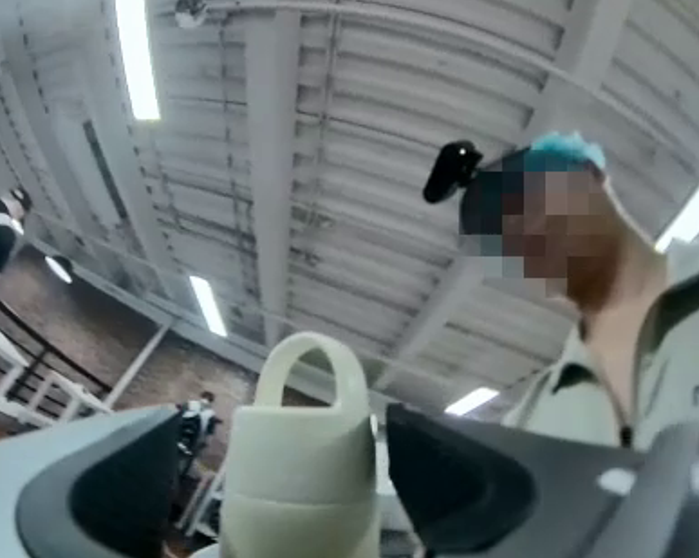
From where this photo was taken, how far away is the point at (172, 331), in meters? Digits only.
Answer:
3.79
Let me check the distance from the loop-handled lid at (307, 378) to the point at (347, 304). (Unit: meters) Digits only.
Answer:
1.62
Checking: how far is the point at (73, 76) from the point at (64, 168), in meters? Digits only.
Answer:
1.50
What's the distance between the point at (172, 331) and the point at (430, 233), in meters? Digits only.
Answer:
4.07
